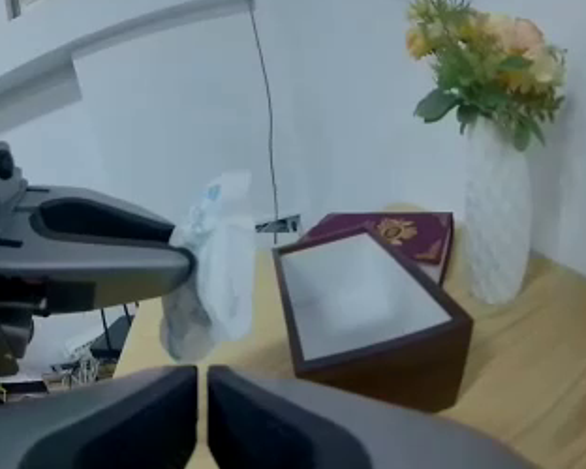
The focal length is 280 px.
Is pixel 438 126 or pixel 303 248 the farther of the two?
pixel 438 126

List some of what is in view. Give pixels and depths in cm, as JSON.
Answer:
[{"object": "box", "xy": [389, 359], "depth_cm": 18.6}]

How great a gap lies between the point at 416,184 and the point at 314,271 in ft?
1.157

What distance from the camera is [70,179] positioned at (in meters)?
0.815

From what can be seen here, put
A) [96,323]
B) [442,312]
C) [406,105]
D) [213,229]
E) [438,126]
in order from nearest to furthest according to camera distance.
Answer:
[213,229] → [442,312] → [438,126] → [406,105] → [96,323]

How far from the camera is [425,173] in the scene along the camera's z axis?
55.6cm

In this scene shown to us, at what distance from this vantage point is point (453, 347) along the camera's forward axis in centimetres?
19.1

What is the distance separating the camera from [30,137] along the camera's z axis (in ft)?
2.368

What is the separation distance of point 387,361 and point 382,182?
576mm

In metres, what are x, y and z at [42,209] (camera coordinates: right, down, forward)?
(-0.138, -0.014, 0.117)

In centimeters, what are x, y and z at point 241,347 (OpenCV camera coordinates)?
(-5.9, 14.2, 33.8)

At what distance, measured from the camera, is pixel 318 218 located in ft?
3.431

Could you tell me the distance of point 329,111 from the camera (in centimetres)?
83.1

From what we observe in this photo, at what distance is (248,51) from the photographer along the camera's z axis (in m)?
0.838

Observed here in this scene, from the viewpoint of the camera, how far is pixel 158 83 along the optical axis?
2.545 feet

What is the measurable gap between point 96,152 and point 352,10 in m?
0.910

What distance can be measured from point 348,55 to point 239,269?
2.289 feet

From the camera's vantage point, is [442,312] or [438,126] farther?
[438,126]
